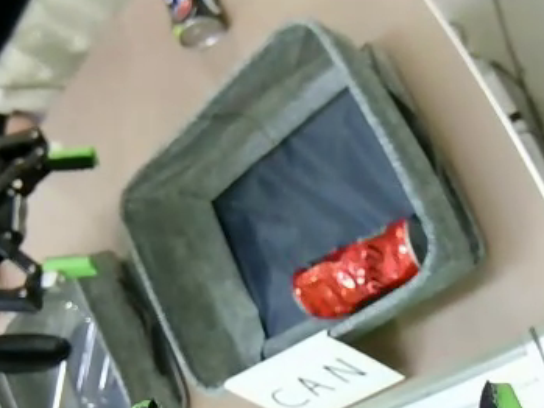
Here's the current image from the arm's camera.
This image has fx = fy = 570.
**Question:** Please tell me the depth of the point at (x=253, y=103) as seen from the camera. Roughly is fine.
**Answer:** about 50 cm

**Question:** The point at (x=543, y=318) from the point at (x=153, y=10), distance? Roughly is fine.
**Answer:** about 63 cm

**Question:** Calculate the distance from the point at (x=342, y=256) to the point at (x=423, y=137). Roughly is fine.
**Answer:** about 12 cm

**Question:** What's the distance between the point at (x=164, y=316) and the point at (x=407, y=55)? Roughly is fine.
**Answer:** about 34 cm

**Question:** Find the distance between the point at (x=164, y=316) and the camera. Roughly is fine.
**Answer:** about 54 cm

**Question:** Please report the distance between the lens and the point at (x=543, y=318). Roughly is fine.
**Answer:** about 39 cm

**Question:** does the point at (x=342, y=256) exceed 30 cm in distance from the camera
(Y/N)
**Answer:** Y

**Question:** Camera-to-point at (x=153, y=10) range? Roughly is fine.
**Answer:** about 75 cm

